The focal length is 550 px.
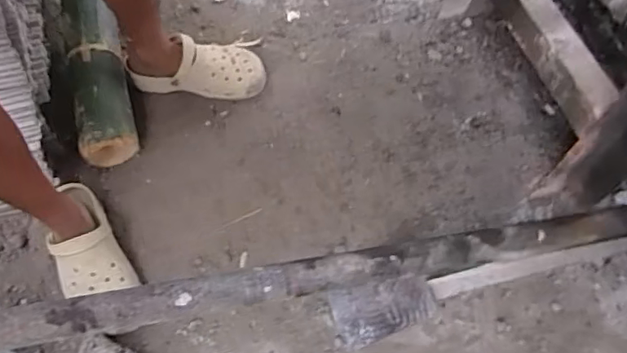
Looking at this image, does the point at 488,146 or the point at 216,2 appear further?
the point at 216,2

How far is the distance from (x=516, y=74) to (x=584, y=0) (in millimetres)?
235

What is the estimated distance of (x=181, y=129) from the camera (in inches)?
39.69

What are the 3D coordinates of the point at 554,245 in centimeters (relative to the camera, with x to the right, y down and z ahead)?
(29.5, 8.7, 71.0)

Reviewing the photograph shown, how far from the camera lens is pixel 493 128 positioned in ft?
3.41

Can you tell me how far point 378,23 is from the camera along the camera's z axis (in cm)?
119.2

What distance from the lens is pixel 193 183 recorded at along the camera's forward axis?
0.95 m

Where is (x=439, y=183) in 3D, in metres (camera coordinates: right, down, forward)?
(0.220, 0.013, 1.004)

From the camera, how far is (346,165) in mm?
1003

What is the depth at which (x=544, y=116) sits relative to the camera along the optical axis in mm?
1071

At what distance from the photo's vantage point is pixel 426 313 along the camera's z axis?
82.2 cm

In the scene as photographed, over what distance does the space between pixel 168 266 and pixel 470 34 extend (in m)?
0.76

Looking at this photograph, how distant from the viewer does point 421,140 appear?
1.04 m

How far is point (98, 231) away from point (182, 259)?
0.459 feet

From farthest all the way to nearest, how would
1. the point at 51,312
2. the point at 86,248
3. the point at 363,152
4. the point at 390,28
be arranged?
1. the point at 390,28
2. the point at 363,152
3. the point at 86,248
4. the point at 51,312

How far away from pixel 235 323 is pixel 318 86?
0.49 m

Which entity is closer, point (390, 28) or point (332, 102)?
point (332, 102)

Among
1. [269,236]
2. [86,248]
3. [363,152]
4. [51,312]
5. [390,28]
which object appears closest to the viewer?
[51,312]

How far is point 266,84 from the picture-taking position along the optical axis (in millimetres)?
1065

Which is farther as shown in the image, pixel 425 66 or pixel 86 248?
pixel 425 66

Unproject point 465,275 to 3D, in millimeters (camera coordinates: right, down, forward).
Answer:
(234, 154, 875)

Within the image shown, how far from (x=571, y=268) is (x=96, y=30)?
0.90 meters

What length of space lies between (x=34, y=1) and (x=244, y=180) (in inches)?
19.66
